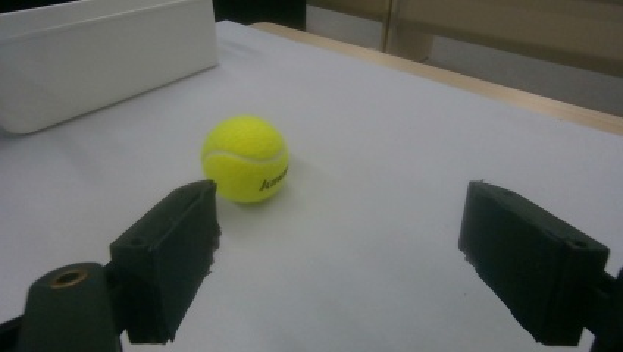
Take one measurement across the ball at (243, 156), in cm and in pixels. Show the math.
True size ≈ 6.6 cm
Endpoints: (214, 127), (277, 191)
Apparent size = √((277 - 214)² + (191 - 127)²) = 90 px
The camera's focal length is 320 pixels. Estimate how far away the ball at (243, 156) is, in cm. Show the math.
Distance = focal length × true size / apparent size = 320 × 6.6 / 90 = 23.5 cm
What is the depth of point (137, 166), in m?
0.301
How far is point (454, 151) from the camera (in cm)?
31.4
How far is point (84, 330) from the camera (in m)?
0.045
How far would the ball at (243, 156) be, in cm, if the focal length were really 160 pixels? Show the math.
Distance = focal length × true size / apparent size = 160 × 6.6 / 90 = 11.7 cm
